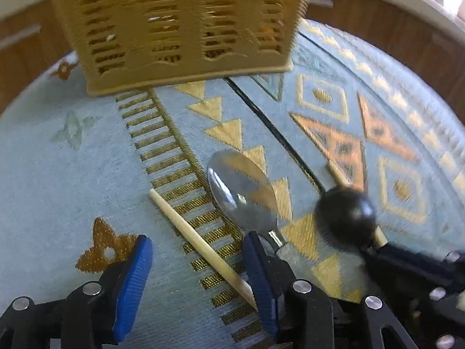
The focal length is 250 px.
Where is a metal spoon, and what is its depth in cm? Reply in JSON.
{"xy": [242, 190], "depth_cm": 13.3}
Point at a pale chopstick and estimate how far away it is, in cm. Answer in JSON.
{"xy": [200, 243], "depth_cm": 12.3}
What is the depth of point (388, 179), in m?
0.141
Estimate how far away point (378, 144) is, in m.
0.156
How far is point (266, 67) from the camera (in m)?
0.190
